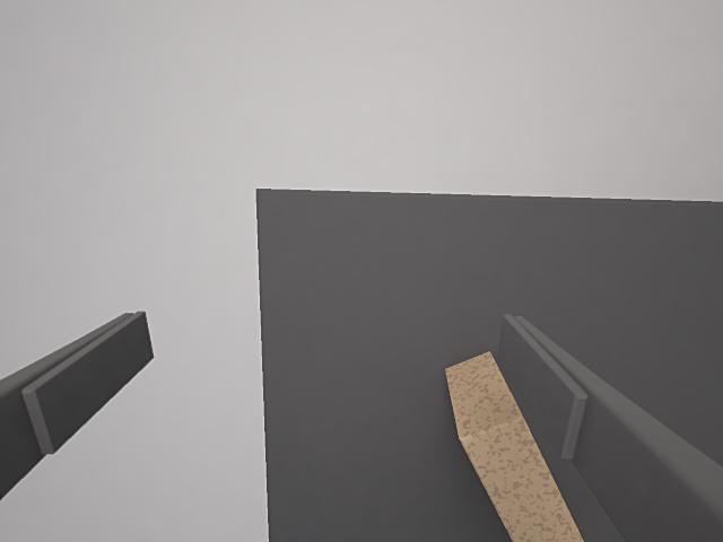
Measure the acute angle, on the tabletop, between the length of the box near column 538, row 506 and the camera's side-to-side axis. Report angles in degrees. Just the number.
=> 62
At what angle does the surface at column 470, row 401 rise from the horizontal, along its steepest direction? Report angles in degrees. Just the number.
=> 90
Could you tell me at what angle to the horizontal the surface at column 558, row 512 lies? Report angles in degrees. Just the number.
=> 1
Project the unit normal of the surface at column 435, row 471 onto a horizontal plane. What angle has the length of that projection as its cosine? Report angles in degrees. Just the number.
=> 90
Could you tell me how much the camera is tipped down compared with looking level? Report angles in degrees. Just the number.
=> 75
